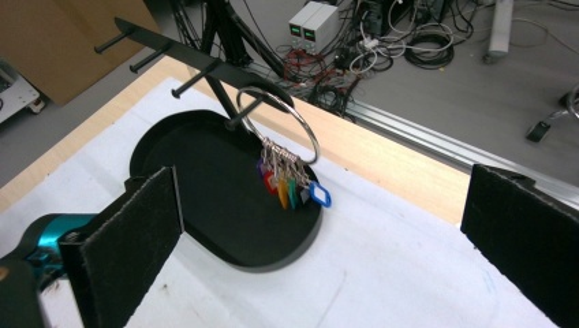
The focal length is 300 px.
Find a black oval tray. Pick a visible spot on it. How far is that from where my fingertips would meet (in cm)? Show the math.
Where the fingertips would meet: at (312, 181), depth ≈ 11.2 cm
Black oval tray: at (258, 235), depth ≈ 35.8 cm
Forward = object depth - fingertip depth = 35.8 - 11.2 = 24.6 cm
Right of the fingertips ≈ -4.5 cm
Down from the fingertips ≈ 8.0 cm
Total distance = sqrt(forward^2 + right^2 + down^2) = sqrt(24.6^2 + (-4.5)^2 + 8.0^2) = 26.3 cm
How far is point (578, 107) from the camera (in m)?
1.06
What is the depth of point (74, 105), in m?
1.66
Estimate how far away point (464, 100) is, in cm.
122.7
